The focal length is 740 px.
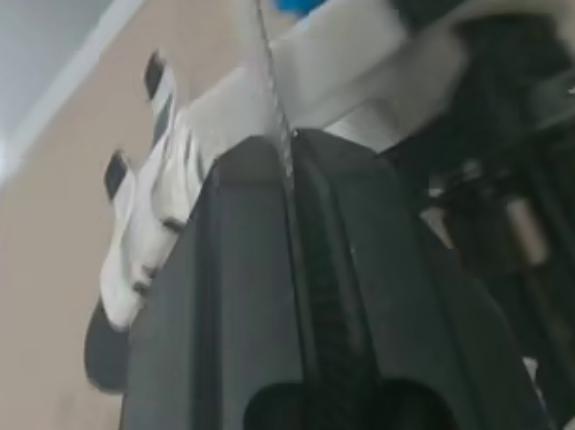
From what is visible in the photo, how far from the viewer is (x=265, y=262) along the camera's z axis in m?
0.069

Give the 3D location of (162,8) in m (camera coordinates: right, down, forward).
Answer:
(-0.107, -0.178, 0.613)

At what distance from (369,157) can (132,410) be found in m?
0.037

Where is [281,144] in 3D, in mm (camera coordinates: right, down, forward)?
(-1, -9, 89)

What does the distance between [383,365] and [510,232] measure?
0.113 m

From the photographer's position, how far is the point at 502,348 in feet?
0.220

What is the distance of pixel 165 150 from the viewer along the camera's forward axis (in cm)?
32.1

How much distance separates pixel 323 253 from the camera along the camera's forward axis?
0.236 feet

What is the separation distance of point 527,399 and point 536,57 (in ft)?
0.360

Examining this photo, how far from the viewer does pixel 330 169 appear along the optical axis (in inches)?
3.10

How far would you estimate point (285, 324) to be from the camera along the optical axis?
0.064 metres

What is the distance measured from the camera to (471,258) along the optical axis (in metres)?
0.170

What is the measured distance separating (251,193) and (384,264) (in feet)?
0.052

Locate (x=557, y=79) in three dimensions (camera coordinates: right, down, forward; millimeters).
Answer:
(55, -28, 153)

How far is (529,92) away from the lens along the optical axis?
15.5 cm

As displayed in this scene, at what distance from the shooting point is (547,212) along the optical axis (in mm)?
162
